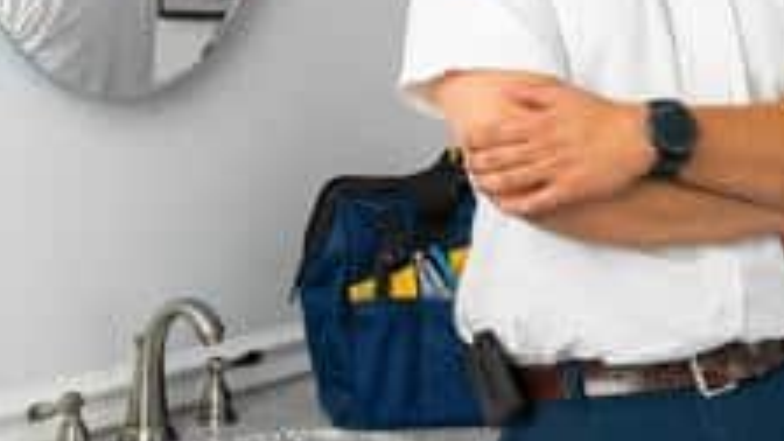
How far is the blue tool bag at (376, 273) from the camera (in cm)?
187.9
